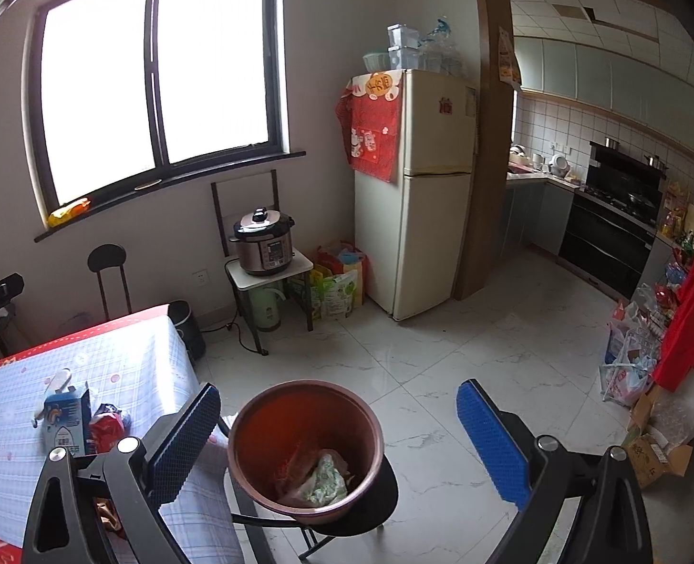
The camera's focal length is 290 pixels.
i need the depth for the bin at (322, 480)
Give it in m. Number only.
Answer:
0.46
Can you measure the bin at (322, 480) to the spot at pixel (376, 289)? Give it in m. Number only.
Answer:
1.42
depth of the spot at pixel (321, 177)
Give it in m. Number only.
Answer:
1.69
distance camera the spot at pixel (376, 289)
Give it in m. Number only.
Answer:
1.82
